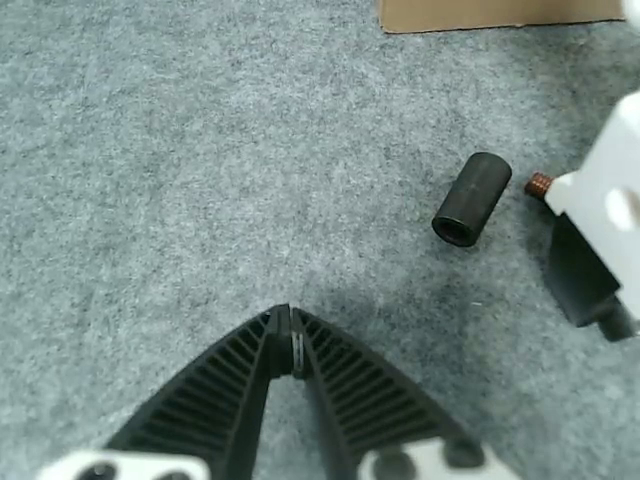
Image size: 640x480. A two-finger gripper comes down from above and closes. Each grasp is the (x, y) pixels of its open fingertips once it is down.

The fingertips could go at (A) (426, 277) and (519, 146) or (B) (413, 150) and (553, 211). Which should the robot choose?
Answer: A

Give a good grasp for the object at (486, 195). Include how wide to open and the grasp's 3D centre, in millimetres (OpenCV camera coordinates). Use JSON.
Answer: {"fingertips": [[426, 265], [504, 147]], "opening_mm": 64, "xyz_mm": [59, -15, 179]}

